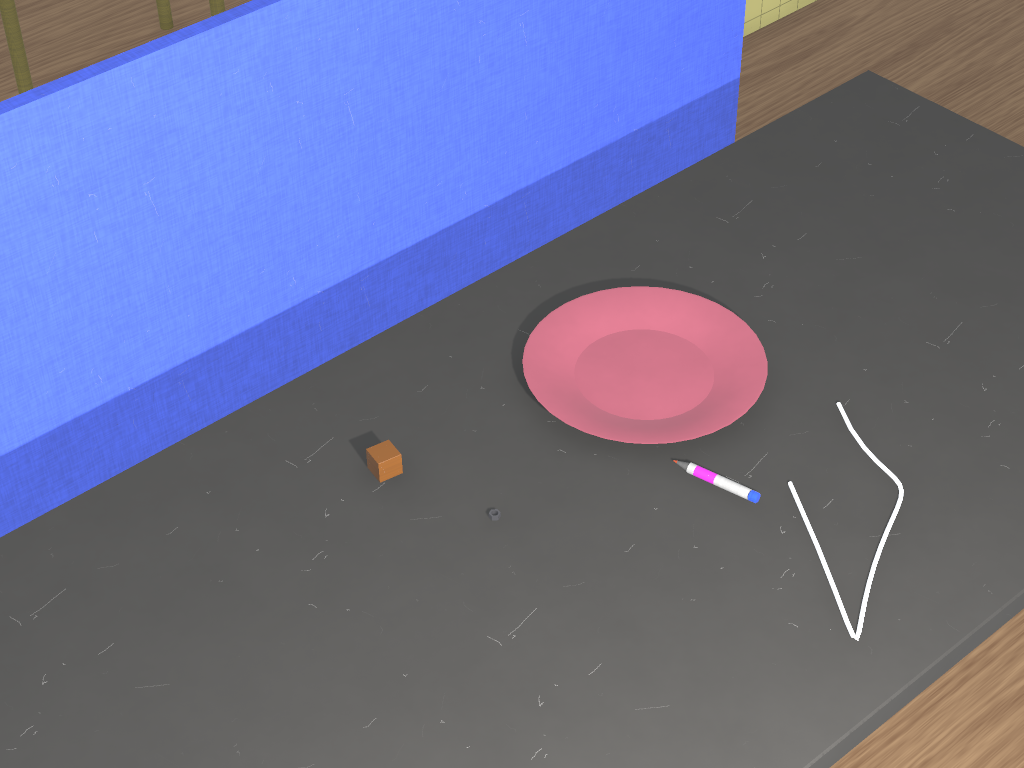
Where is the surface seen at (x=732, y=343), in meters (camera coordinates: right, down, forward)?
(0.222, -0.041, 1.788)

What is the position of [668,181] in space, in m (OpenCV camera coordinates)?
(0.179, -0.232, 2.029)

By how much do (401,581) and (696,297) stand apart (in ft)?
1.56

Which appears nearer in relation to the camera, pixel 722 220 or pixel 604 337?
pixel 604 337

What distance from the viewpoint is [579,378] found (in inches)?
69.44

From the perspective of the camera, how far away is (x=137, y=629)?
60.12 inches

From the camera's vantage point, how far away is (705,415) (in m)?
1.71

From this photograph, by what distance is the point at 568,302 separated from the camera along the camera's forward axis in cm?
183.1

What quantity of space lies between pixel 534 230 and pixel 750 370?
59.4 cm

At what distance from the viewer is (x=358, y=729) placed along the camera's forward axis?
1.44 meters

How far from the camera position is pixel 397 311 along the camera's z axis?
2174 mm

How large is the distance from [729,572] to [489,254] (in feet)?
2.56

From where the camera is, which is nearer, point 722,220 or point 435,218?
point 722,220

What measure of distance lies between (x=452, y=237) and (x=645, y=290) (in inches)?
15.76

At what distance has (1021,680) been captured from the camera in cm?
237.5

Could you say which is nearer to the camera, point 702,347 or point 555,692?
point 555,692

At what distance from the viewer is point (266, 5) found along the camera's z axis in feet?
5.91
